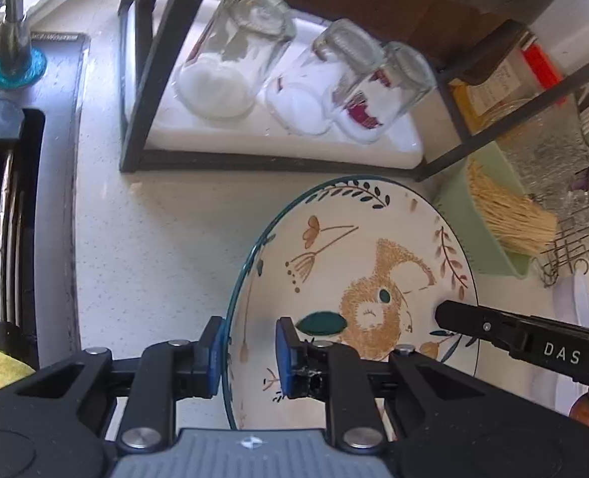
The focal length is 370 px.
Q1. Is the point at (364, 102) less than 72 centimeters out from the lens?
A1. yes

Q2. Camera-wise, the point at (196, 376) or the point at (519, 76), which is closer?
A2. point at (196, 376)

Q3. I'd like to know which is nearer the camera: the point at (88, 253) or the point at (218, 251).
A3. point at (88, 253)

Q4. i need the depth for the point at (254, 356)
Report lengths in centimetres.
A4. 16.7

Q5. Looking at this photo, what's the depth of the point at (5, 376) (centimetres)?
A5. 15.4

